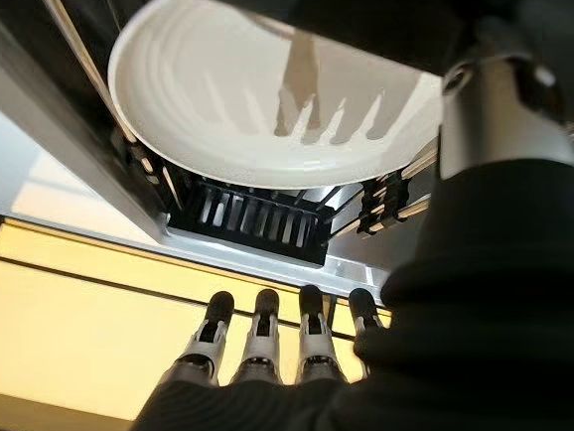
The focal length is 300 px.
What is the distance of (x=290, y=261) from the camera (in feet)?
1.289

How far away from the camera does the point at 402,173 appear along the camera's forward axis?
0.864ft

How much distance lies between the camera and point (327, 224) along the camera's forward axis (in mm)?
395

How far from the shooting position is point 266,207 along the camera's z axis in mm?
391

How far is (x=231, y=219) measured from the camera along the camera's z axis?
1.254 feet

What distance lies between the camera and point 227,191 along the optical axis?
1.259 ft

